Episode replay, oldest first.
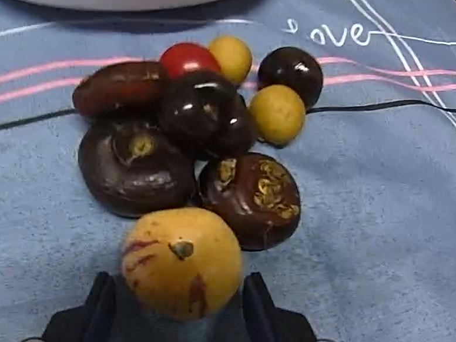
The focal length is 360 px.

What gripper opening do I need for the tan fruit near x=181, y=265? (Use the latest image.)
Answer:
Approx. 41 mm.
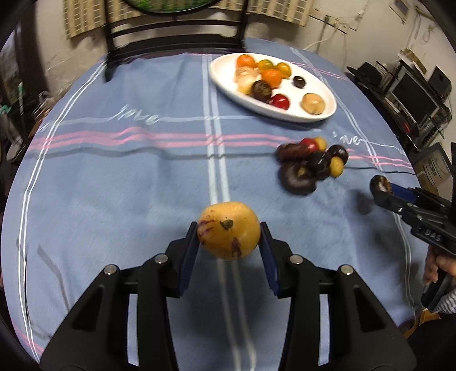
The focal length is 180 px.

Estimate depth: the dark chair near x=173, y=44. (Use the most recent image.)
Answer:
Approx. 329 mm.
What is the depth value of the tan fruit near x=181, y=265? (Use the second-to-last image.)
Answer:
Approx. 112 mm.
